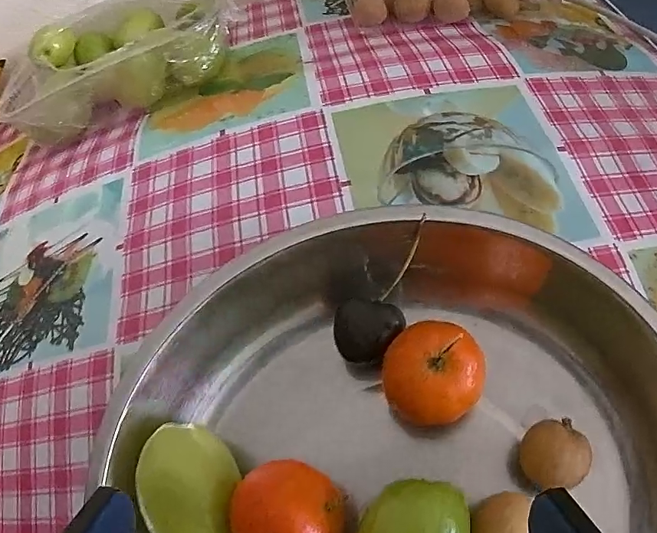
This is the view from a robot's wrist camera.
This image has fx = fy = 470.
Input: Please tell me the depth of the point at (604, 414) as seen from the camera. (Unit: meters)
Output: I'd estimate 0.150 meters.
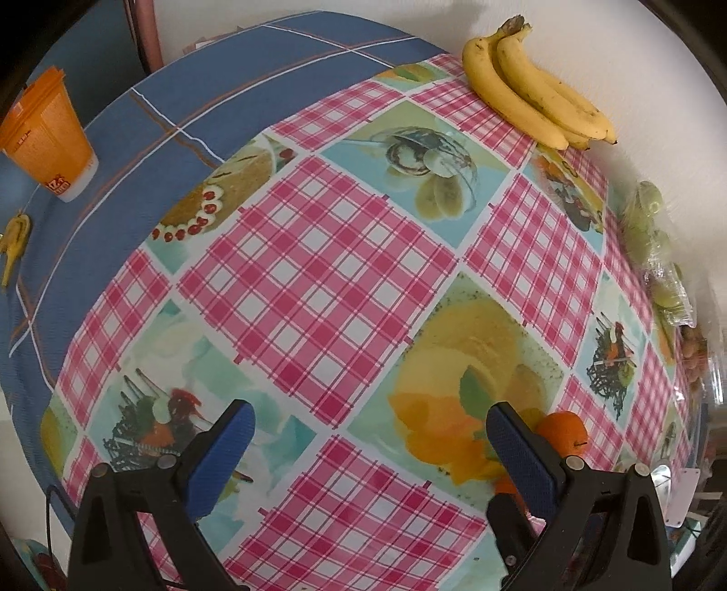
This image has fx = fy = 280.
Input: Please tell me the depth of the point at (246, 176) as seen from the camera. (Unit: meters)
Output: I'd estimate 0.154 meters.
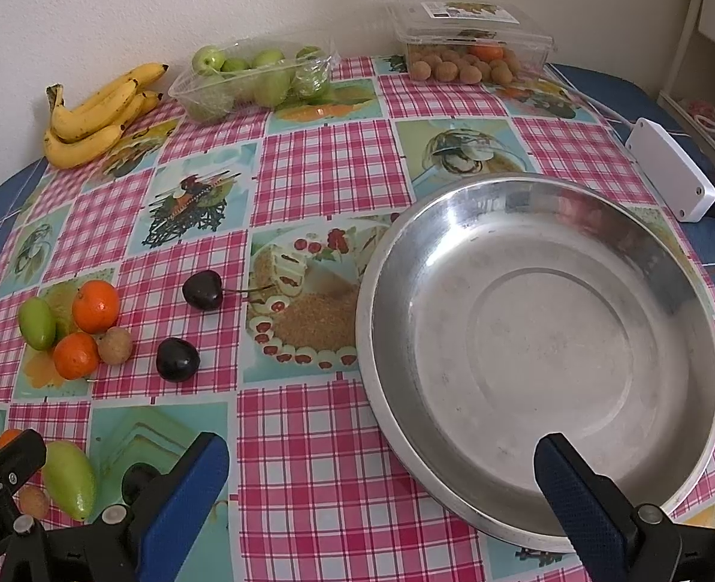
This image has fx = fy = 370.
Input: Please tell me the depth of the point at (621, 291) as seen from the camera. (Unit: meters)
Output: I'd estimate 0.208 meters.
